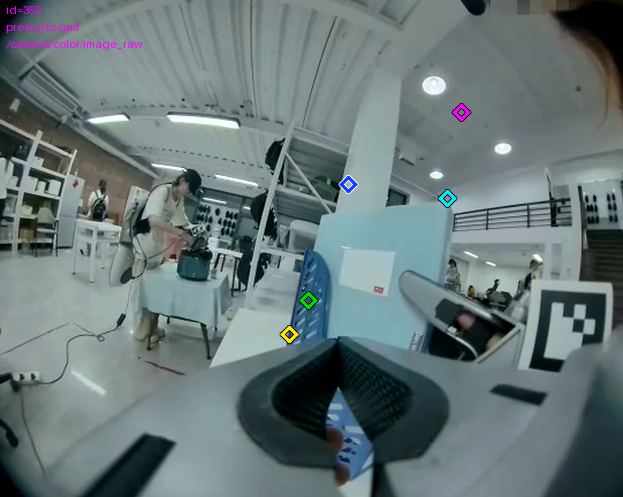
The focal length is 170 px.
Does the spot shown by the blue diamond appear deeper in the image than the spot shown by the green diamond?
yes
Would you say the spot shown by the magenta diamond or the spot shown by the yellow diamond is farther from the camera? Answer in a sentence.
The spot shown by the magenta diamond sits farther back.
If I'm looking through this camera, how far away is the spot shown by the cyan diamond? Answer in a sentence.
That's 594.1 centimeters.
